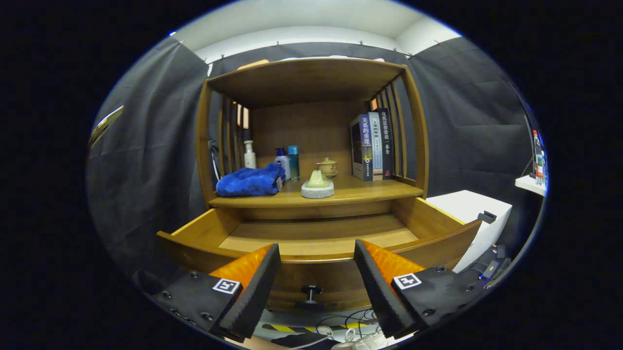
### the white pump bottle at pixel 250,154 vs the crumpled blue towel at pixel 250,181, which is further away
the white pump bottle

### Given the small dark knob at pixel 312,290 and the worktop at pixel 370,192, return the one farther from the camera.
the worktop

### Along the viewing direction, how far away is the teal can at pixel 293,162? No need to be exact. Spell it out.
sixty centimetres

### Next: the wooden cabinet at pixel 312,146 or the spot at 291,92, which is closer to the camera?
the spot at 291,92

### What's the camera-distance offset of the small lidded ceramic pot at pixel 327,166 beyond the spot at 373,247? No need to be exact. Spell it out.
forty-eight centimetres

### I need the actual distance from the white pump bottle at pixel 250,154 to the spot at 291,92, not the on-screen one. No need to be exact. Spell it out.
thirty-two centimetres

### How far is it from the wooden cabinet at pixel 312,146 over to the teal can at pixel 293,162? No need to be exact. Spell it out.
fourteen centimetres

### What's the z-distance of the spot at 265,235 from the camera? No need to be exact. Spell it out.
forty centimetres

